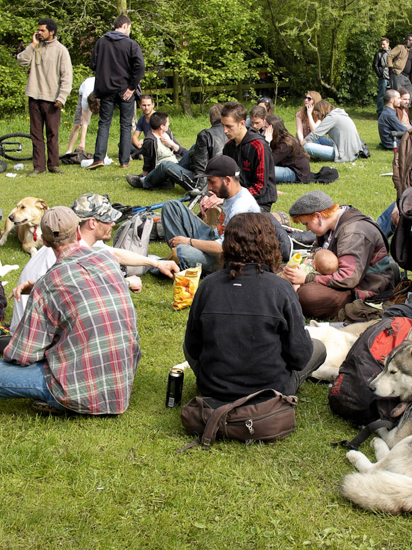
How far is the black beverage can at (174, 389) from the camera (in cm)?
478.1
